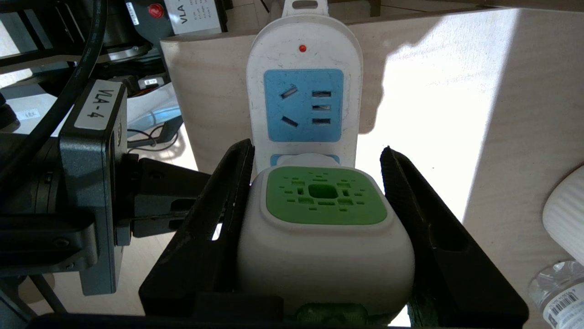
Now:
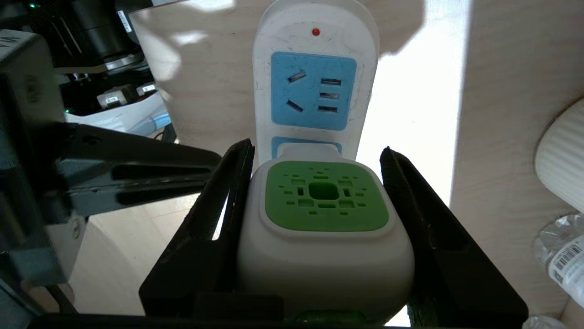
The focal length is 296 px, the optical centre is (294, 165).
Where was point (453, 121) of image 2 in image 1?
[472, 170]
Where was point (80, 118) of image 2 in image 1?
hidden
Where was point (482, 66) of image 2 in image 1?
[507, 122]
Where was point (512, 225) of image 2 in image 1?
[512, 266]
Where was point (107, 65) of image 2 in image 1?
[110, 55]
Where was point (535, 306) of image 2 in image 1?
out of view
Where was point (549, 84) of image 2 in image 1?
[567, 143]
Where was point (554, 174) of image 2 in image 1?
[561, 227]
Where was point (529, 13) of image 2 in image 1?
[558, 78]
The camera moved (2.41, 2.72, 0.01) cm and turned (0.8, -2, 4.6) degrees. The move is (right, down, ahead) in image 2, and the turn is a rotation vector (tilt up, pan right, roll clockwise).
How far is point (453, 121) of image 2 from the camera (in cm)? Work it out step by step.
Same point in image 1: (472, 170)
Lens distortion: small
With the camera's turn undone = (472, 170) rotated by (-0.8, 2, -4.6) degrees = (486, 159)
Shift in y = 159 - 121 = 38 px
Pixels from centre = 159 - 165 = -6 px
Depth = (focal length * move down - pixels from centre * move ahead) / shift = (296 * 2.72 - (-6) * 0.01) / 38 = (805.12 - (-0.06)) / 38 = 805.18 / 38 = 21.2 cm
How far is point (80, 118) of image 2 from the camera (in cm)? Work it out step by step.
Same point in image 1: hidden, so can't triangulate
Depth by eye: about 71.3 cm
